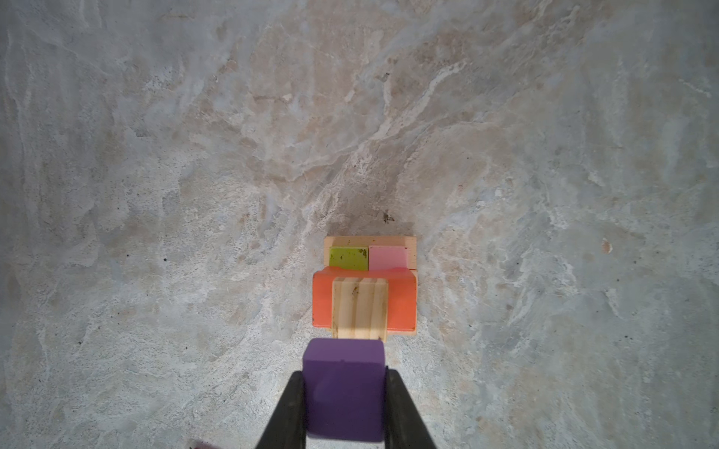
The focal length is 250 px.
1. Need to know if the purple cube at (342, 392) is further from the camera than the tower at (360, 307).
No.
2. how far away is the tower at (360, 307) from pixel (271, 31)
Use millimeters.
Approximately 232 millimeters.
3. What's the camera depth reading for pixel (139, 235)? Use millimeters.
Approximately 237 millimeters.
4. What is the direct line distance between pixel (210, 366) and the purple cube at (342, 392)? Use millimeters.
Approximately 204 millimeters.
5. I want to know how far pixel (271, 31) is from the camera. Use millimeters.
Approximately 219 millimeters.
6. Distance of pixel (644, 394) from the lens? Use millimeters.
Approximately 204 millimeters.
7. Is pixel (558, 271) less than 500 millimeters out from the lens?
Yes.
